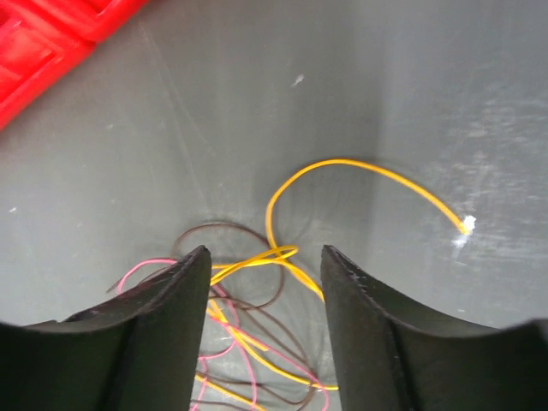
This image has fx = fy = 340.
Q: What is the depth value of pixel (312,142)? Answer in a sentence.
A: Looking through the camera, pixel (312,142) is about 16.8cm away.
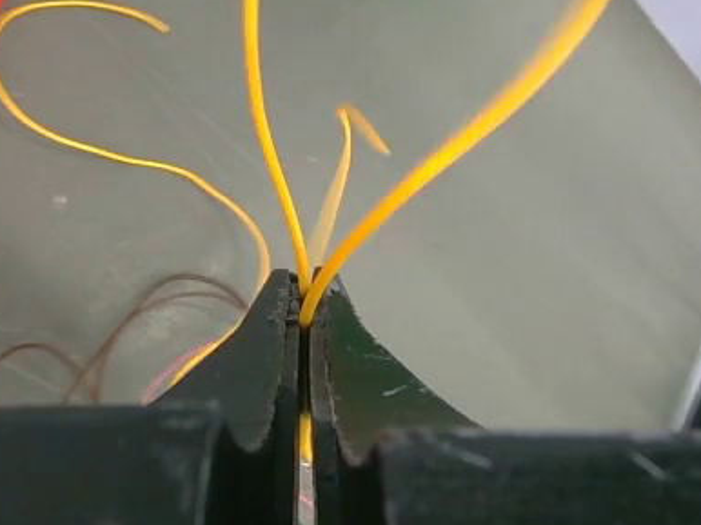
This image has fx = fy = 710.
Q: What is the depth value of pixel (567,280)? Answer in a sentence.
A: Looking through the camera, pixel (567,280) is about 48.2cm away.
